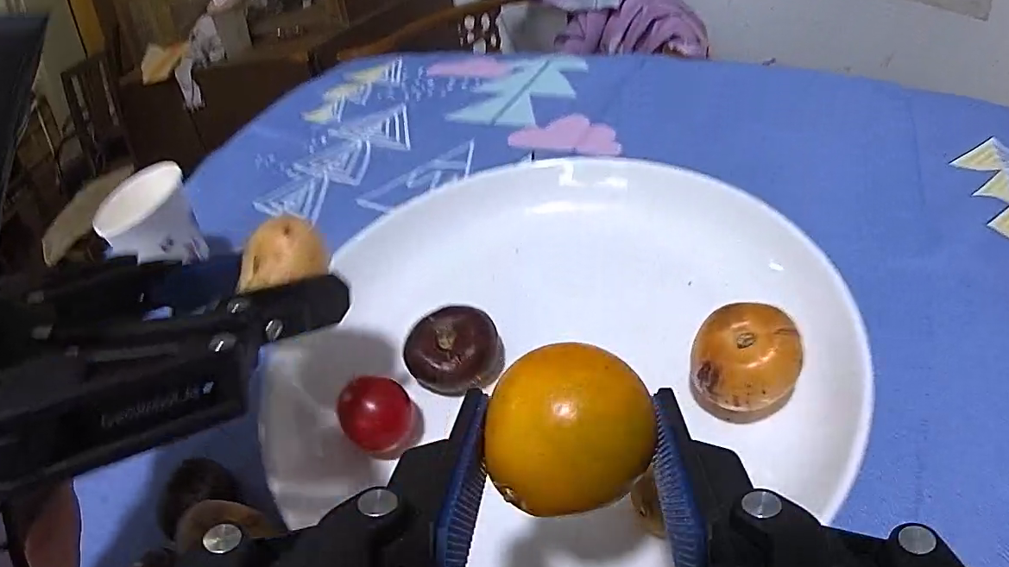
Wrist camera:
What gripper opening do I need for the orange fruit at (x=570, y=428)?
About 3.6 centimeters.
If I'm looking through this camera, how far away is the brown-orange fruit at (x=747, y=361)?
About 18.6 centimeters.
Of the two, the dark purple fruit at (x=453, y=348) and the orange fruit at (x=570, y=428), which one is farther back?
The dark purple fruit.
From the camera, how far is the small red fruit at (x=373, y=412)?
About 19.1 centimeters.
